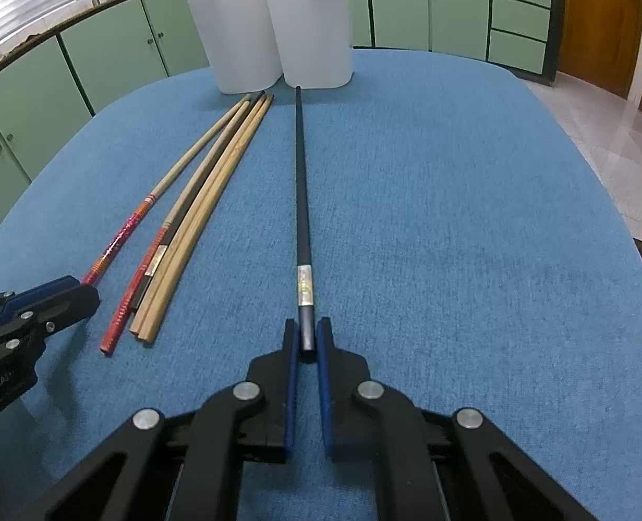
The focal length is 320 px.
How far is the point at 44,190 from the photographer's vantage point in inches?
9.55

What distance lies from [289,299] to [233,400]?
2.64 inches

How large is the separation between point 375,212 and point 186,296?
10.3 cm

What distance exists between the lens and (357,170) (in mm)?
185

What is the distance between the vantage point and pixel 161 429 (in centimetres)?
6.0

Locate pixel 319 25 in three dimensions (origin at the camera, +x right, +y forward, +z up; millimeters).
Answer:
(1, 215, 196)

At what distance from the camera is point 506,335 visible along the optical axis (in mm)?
114

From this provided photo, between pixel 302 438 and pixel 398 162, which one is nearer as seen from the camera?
pixel 302 438

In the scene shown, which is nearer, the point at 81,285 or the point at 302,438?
the point at 302,438

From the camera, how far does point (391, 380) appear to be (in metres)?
0.11

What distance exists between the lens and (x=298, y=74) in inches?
10.29

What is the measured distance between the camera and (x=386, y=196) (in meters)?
0.17

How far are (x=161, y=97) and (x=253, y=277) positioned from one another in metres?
0.33

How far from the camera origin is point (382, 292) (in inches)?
5.26

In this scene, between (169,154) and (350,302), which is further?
(169,154)

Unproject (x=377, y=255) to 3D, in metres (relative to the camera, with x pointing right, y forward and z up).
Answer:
(0.026, 0.146, 0.002)

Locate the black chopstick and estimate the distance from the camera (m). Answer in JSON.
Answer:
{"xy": [302, 182], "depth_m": 0.177}

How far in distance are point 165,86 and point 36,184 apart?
0.22m
